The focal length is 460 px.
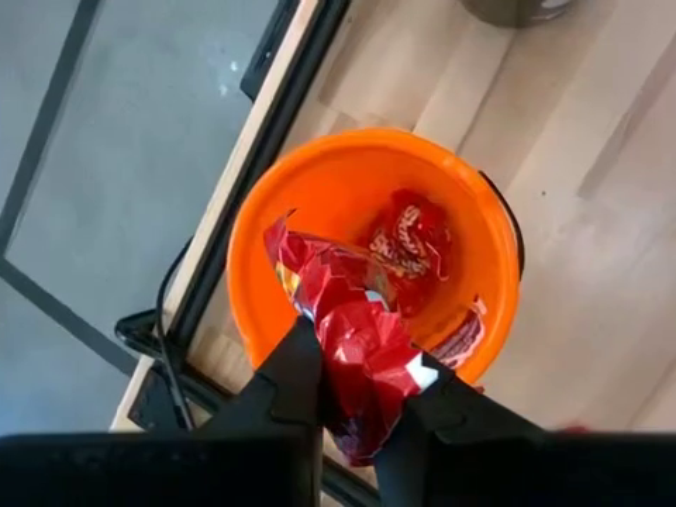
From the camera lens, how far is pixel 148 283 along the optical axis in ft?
4.610

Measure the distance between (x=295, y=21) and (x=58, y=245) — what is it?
1.442 metres

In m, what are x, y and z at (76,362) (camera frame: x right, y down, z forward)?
(-0.905, 0.378, 1.500)

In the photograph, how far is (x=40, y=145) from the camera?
58.11 inches

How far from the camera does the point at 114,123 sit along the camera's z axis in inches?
55.10

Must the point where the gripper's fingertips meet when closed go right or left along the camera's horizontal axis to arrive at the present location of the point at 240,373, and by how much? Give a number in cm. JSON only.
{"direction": "left", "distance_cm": 9.6}

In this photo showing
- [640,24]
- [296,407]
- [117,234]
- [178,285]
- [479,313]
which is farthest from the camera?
[117,234]

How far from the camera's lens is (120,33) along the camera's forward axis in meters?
1.375

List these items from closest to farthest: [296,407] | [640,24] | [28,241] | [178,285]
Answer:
[296,407]
[640,24]
[178,285]
[28,241]

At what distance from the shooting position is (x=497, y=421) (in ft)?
0.205

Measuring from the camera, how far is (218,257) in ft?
1.387

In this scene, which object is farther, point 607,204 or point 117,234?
point 117,234

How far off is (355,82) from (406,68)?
0.043 metres

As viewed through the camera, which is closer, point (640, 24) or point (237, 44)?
point (640, 24)

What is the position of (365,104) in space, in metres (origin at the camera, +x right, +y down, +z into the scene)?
(0.022, -0.126, 0.390)

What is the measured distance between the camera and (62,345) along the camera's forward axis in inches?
59.45

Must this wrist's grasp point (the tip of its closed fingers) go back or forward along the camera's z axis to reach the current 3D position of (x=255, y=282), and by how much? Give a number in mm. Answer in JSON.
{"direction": "forward", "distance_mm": 188}

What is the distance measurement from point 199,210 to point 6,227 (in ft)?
2.618

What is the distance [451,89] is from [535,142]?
0.078 m

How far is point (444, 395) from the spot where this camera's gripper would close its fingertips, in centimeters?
4.3

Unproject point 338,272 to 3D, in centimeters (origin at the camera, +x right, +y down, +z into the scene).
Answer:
(0.0, 0.4, 9.9)

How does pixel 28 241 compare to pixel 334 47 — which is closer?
pixel 334 47

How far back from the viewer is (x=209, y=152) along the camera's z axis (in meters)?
1.326

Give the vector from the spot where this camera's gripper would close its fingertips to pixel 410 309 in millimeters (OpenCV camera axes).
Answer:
(54, 23, 251)

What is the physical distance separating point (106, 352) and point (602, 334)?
4.923ft

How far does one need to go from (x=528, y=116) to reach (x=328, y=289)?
0.328 metres

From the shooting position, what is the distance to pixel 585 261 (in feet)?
1.191
